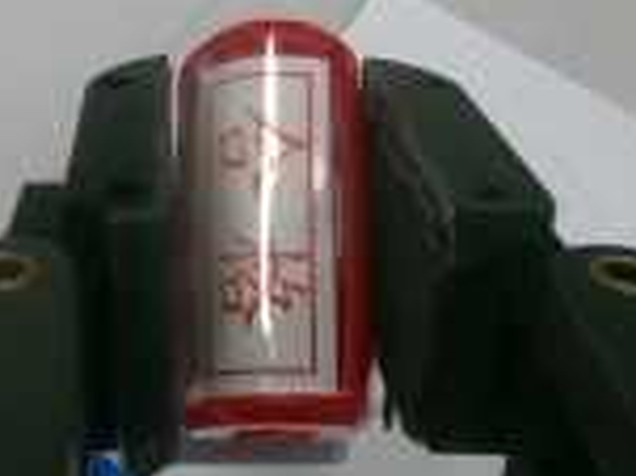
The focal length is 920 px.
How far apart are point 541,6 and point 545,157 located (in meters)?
0.053

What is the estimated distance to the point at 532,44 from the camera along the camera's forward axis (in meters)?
0.267

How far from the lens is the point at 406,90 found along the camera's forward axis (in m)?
0.105

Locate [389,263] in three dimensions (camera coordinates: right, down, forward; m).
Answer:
(0.007, 0.003, 0.099)

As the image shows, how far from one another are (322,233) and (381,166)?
10 millimetres

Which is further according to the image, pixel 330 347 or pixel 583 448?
pixel 330 347

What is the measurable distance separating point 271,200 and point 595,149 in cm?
17.1

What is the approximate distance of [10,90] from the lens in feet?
0.745

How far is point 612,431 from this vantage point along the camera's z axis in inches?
2.72

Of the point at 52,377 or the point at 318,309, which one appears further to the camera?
the point at 318,309

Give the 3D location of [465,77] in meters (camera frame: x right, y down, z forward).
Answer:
(0.039, -0.043, 0.254)

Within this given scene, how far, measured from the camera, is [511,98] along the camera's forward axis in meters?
0.254

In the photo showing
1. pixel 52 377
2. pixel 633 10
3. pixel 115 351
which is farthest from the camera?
pixel 633 10

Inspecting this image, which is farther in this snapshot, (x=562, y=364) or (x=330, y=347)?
(x=330, y=347)

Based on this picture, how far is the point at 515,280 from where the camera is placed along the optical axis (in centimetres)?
8.6

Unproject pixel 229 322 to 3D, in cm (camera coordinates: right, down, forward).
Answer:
(-1.0, 0.9, 9.9)

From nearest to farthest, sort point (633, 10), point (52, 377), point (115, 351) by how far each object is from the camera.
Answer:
1. point (52, 377)
2. point (115, 351)
3. point (633, 10)

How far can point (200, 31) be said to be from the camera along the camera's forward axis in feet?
0.808

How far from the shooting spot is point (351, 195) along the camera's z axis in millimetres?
105

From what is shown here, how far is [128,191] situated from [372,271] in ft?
0.104

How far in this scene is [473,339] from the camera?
0.290 ft

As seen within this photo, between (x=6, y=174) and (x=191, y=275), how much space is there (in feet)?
0.438
